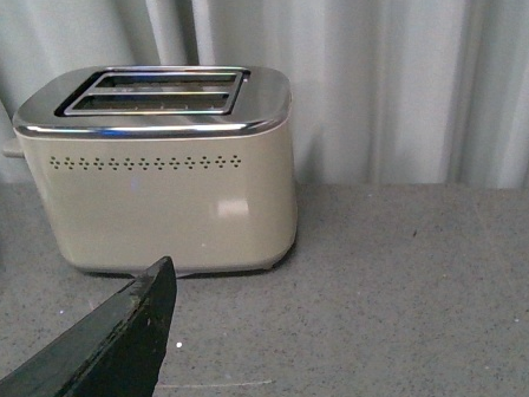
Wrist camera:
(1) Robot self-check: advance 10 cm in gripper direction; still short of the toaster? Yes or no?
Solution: Yes
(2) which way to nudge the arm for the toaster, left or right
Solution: left
